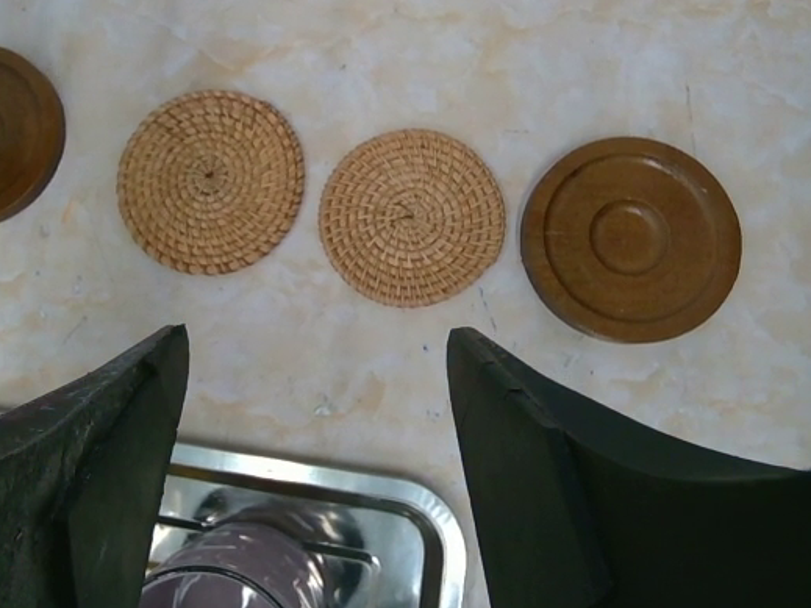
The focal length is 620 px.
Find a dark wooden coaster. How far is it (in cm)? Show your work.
Location: (630, 228)
Edges: (521, 239), (739, 239)
Apparent size = 739 - 521 = 218 px
Physical size ≈ 11.0 cm
Depth = focal length × physical size / apparent size = 620 × 11.0 / 218 = 31.3 cm
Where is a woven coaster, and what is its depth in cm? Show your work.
Location: (213, 168)
Edges: (117, 182), (303, 182)
Apparent size = 303 - 117 = 186 px
Physical size ≈ 10.7 cm
Depth = focal length × physical size / apparent size = 620 × 10.7 / 186 = 35.7 cm
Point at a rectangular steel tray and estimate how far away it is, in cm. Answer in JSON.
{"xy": [392, 549], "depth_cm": 30.7}
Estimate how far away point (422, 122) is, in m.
0.343
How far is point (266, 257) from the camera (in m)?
0.337
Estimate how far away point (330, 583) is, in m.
0.307
